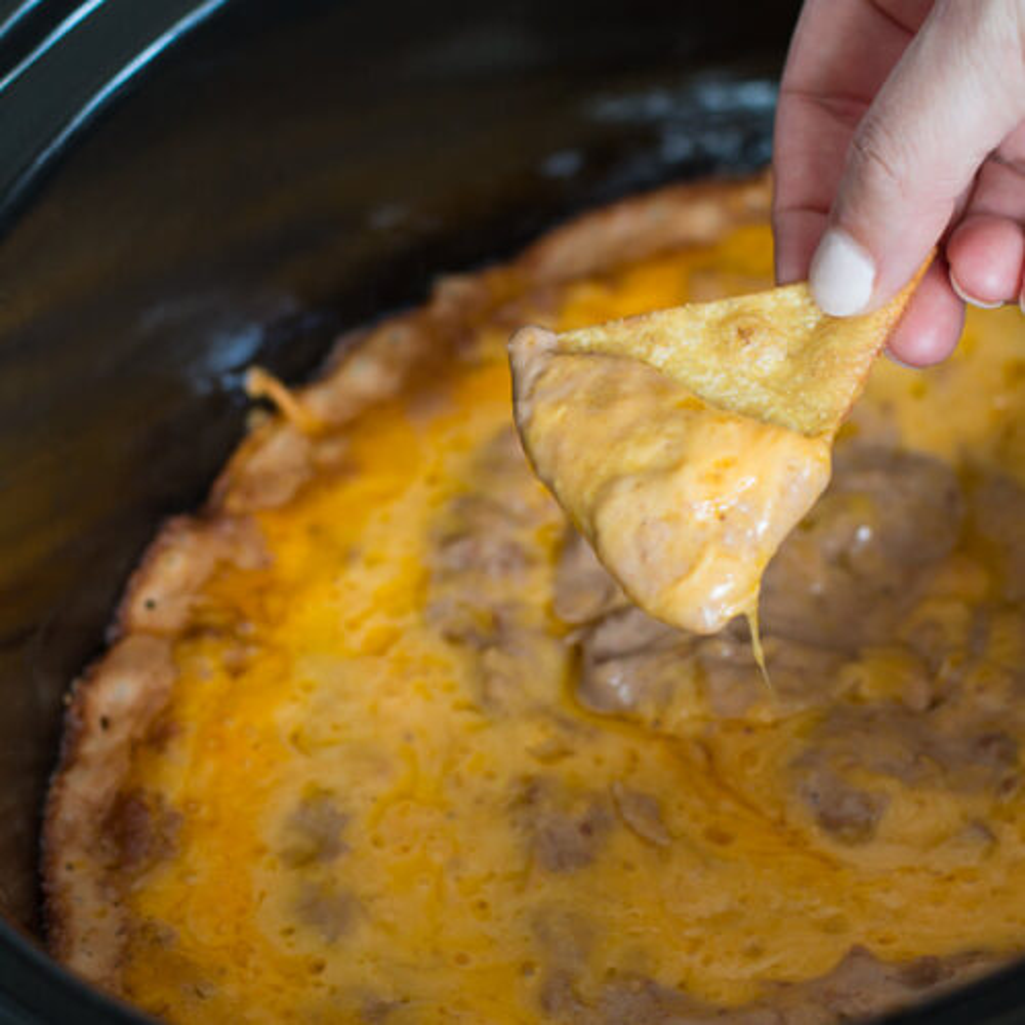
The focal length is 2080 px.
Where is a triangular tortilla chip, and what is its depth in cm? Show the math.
Pixel: (691, 435)
Opposite edges: (572, 517), (913, 283)
Size in pixels = sqrt((913 - 572)^2 + (517 - 283)^2) = 414 px
Real size ≈ 5.3 cm
Distance = focal length * real size / size in pixels = 2080 * 5.3 / 414 = 26.6 cm
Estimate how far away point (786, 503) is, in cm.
26.1
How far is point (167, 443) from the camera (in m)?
0.343
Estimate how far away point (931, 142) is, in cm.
26.0
